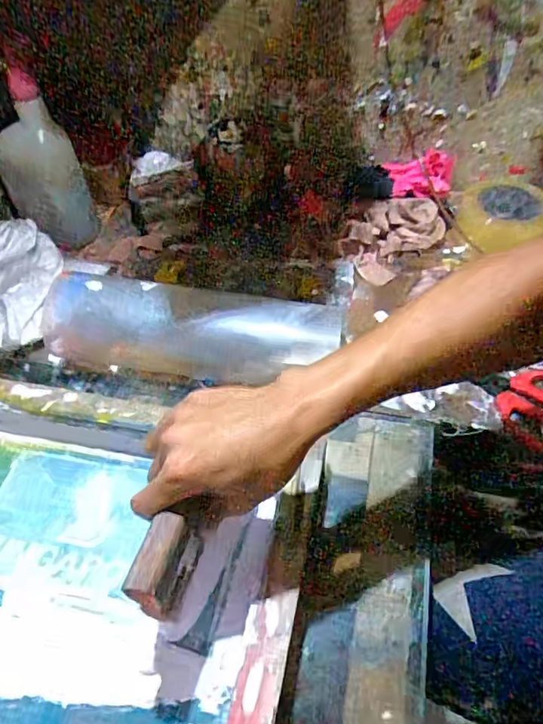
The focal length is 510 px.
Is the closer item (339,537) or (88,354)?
(339,537)

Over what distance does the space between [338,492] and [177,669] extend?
0.642 feet

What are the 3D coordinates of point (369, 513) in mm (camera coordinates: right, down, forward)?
(91, 140, 473)

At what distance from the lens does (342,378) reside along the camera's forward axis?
0.34 m

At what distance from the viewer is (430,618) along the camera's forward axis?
443mm

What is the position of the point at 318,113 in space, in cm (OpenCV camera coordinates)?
(6.3, -33.1, 68.0)

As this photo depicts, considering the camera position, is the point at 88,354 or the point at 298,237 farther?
the point at 298,237

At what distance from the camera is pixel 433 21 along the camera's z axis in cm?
59.5

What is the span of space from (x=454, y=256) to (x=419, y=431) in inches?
10.58

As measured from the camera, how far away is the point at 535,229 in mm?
648

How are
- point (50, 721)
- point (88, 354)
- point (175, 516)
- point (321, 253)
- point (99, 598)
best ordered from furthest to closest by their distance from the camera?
point (321, 253) → point (88, 354) → point (99, 598) → point (50, 721) → point (175, 516)

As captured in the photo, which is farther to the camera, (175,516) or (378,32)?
(378,32)

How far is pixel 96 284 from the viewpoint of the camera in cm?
53.6

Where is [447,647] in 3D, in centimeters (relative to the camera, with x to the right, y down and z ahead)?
(15.0, 24.3, 43.4)

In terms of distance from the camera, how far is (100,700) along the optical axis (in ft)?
1.23

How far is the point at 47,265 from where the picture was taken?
584mm

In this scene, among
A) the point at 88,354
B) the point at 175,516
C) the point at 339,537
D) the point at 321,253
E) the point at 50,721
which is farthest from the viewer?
the point at 321,253

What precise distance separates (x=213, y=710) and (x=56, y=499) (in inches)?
8.97

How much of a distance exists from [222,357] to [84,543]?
0.734 ft

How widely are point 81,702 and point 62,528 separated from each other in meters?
0.14

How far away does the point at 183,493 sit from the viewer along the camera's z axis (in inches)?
12.83

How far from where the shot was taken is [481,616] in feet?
1.45

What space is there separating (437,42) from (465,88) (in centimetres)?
6.8
